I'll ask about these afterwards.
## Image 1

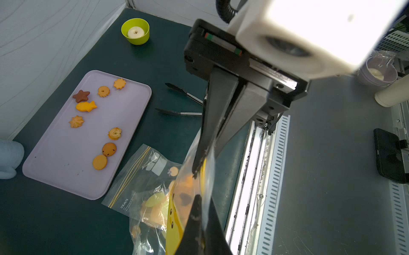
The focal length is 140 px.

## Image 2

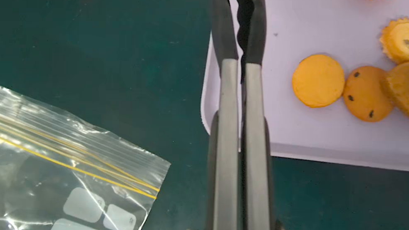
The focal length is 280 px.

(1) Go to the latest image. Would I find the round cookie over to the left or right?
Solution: right
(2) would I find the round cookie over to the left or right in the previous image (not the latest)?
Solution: left
